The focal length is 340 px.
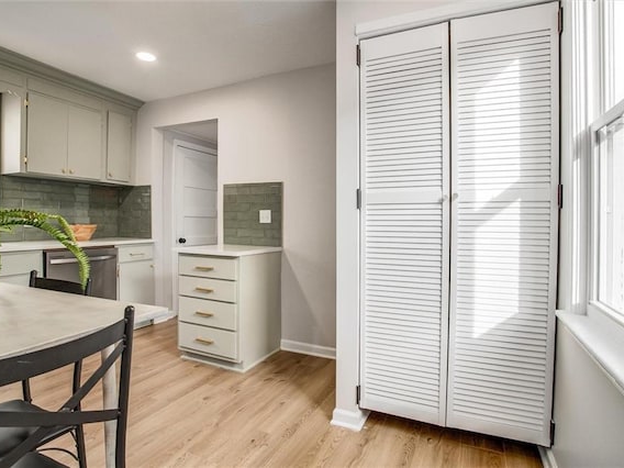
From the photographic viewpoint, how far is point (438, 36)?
164cm

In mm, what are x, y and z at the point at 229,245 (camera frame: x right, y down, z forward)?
(-768, 107, 3238)

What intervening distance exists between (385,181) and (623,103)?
96 centimetres

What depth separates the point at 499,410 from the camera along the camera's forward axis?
1592 millimetres

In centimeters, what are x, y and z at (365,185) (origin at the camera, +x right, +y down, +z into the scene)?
(29, -26, 182)

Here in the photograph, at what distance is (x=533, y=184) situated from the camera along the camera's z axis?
4.95 feet

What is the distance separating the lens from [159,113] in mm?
3725

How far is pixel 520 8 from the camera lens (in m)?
1.51

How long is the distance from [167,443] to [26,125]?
2800mm

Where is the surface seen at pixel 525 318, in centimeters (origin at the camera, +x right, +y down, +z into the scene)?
(98, 38, 153)

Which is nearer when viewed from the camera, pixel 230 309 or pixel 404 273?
pixel 404 273

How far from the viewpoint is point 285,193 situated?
3037 millimetres

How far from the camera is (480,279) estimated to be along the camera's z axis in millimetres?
1606

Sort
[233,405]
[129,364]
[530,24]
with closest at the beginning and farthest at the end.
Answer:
[129,364] → [530,24] → [233,405]

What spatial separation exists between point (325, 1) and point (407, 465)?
8.38 feet

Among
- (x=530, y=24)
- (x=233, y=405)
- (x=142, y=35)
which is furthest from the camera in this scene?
(x=142, y=35)

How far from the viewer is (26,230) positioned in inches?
127

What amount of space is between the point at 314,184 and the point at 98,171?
2.21 meters

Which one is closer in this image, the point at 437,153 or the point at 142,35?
the point at 437,153

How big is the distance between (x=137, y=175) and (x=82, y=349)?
3.53 meters

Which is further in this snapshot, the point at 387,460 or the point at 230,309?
the point at 230,309

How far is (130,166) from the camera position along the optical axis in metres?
3.80

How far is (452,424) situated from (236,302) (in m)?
1.57
